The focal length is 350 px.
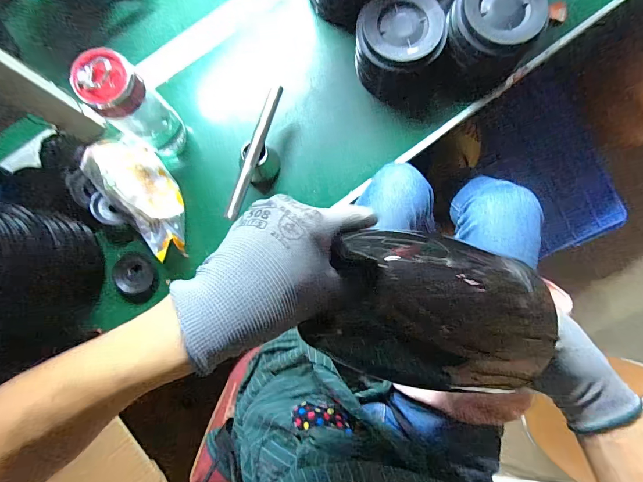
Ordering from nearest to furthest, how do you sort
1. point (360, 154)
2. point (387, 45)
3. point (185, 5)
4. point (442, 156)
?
point (387, 45), point (360, 154), point (185, 5), point (442, 156)

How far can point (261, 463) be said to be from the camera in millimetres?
418

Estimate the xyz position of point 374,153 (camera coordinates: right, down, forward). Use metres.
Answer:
(0.083, -0.139, 0.550)

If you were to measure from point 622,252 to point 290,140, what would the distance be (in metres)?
1.355

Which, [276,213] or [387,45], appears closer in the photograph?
[276,213]

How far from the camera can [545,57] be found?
0.553 metres

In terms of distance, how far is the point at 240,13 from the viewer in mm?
665

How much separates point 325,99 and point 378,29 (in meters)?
0.122

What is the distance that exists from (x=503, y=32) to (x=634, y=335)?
4.392 ft

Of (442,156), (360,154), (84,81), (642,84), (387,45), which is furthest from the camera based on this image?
(642,84)

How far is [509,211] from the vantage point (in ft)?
1.469

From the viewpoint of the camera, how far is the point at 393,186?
18.53 inches

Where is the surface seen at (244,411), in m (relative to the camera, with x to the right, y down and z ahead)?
(-0.108, 0.239, 0.490)

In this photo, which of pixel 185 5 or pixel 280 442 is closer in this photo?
pixel 280 442

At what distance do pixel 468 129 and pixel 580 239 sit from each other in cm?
41.9

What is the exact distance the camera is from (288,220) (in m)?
0.218

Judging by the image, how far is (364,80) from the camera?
0.554 metres

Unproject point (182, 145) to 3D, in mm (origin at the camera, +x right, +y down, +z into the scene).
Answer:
(-220, -152, 555)

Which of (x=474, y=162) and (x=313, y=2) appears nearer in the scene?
(x=313, y=2)

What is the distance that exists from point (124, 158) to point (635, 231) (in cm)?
159.8

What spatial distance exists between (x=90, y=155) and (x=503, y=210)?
574mm

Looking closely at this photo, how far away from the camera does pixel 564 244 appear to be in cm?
92.9

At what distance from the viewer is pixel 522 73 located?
55.6 centimetres
